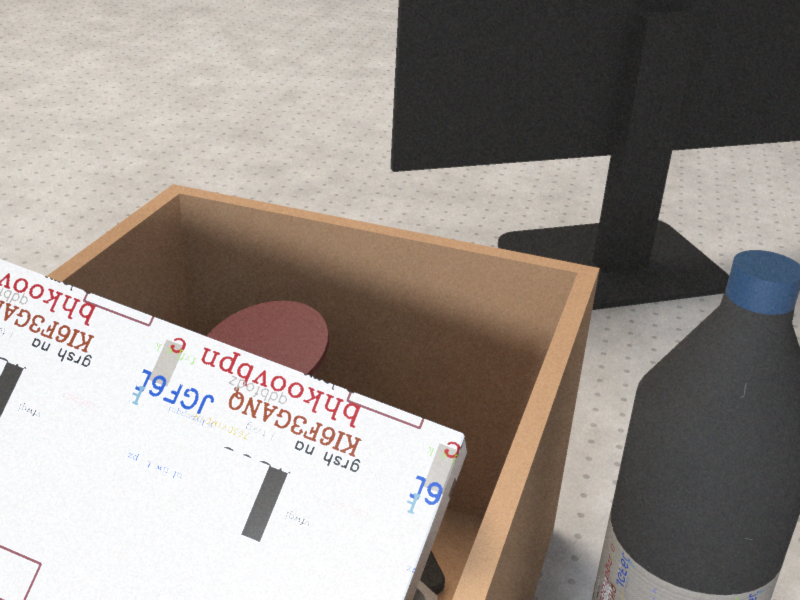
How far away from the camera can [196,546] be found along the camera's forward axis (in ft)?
1.260

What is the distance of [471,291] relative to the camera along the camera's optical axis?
0.639 m

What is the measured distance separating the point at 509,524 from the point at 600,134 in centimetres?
65.6

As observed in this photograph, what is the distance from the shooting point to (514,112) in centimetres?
95.2

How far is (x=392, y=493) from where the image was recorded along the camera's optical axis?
0.383 m

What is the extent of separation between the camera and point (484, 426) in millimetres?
687

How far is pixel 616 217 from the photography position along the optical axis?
102.0 centimetres

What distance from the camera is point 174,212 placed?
0.676m

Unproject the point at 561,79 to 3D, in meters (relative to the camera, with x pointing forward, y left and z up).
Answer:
(0.949, -0.156, 0.213)

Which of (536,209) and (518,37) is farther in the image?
(536,209)

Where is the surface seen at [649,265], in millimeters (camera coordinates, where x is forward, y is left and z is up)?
(1073, -272, 38)

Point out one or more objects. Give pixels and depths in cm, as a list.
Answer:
- monitor [598,105]: 97.6 cm

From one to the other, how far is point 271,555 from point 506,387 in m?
0.312

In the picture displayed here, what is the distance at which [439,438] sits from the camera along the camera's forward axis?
387mm

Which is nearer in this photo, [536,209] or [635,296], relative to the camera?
[635,296]

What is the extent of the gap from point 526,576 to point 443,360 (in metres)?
0.166

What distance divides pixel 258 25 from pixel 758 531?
5.208 feet

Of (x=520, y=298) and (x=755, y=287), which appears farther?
(x=520, y=298)
